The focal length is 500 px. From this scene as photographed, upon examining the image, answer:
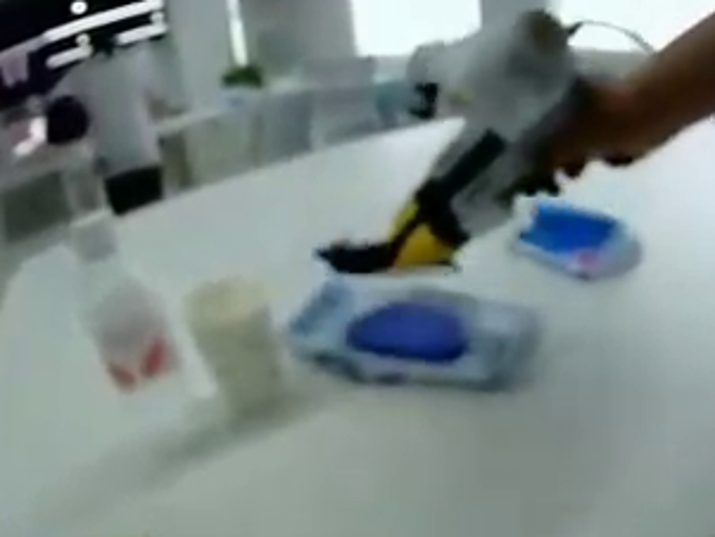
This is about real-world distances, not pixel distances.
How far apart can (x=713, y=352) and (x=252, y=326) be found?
14.24 inches

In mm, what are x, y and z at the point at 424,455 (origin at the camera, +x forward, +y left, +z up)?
(305, -41, -119)

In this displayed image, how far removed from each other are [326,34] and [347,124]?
273.4cm

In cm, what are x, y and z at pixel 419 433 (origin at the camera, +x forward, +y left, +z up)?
(32.3, -4.0, -11.0)

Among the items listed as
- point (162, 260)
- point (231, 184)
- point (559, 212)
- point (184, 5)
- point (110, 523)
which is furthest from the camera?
point (184, 5)

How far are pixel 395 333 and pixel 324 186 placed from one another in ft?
1.843

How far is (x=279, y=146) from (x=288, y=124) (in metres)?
0.091

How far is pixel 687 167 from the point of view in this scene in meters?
0.802

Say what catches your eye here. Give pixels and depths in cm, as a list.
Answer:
- blue pouch (414, 331): 41.7 cm

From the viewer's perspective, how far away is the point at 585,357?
0.363 m

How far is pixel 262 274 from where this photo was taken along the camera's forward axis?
0.611 metres

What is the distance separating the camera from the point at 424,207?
13.54 inches

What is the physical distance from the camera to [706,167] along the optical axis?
79.0 cm

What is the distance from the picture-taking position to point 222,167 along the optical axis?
10.455ft

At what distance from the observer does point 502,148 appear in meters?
0.299

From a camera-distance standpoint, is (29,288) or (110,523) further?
(29,288)

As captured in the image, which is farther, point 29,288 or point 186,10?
point 186,10

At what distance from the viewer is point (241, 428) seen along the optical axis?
14.09 inches
